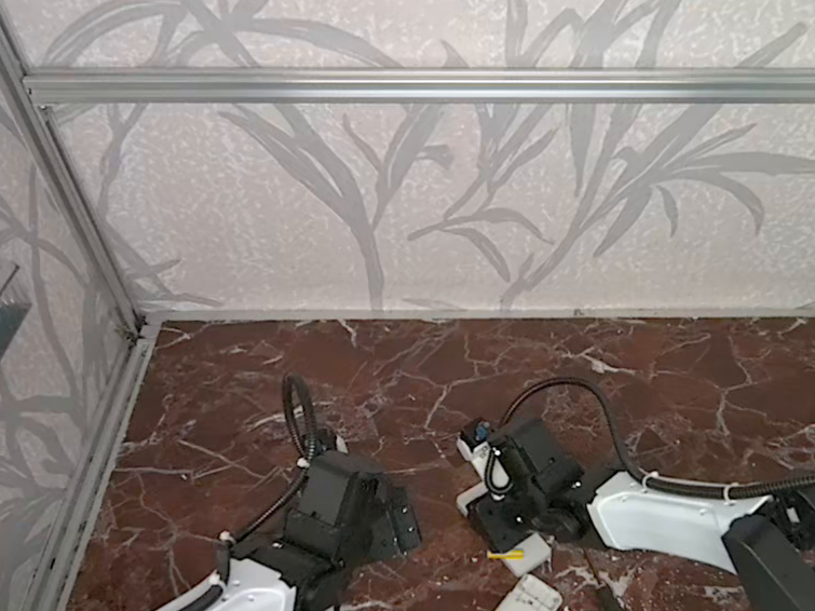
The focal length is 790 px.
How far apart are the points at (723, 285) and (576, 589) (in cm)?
57.4
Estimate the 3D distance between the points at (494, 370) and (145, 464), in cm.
50.5
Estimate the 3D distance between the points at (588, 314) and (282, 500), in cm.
70.4
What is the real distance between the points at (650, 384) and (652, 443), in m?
0.104
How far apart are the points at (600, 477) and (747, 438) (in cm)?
44.0
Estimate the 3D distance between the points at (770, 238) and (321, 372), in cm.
70.2
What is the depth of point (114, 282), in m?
1.201
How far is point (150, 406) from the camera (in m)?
1.145
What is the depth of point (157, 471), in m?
1.069
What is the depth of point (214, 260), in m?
1.213
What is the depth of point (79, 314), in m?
1.158
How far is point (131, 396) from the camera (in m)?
1.177
